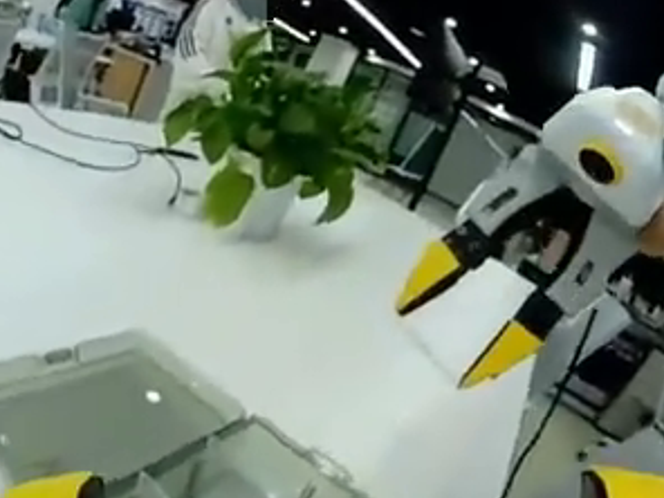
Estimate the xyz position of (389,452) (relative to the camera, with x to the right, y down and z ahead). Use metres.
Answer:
(0.051, 0.182, 0.396)

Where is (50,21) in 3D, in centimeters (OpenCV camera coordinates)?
(-228.3, -187.9, 303.0)

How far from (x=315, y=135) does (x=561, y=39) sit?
4512mm

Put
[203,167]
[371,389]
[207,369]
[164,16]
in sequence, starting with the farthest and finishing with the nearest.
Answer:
[164,16]
[203,167]
[371,389]
[207,369]

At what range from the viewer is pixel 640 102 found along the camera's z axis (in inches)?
7.69

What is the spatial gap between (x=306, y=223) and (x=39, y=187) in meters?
0.566

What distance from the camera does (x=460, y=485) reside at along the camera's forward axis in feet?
1.267

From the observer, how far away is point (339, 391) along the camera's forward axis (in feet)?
1.505

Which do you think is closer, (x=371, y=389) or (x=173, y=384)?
(x=173, y=384)

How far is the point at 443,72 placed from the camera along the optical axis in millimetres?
2116

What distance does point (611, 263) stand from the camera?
0.235 m

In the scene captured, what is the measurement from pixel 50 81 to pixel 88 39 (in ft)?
1.353

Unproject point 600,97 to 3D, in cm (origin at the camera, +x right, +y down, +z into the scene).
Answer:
(13.3, -7.7, 20.1)

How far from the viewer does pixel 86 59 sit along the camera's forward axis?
241.4cm

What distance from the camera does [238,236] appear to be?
735 mm

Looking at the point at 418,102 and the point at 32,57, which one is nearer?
the point at 418,102

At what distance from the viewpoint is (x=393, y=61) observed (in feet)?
17.283

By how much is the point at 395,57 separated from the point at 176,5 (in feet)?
8.798

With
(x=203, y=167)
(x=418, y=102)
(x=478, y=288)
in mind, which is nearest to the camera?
(x=203, y=167)

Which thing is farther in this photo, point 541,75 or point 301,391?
point 541,75

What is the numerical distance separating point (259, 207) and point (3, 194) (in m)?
0.384

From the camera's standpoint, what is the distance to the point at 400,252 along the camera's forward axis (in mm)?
1156

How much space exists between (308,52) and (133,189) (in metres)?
5.233
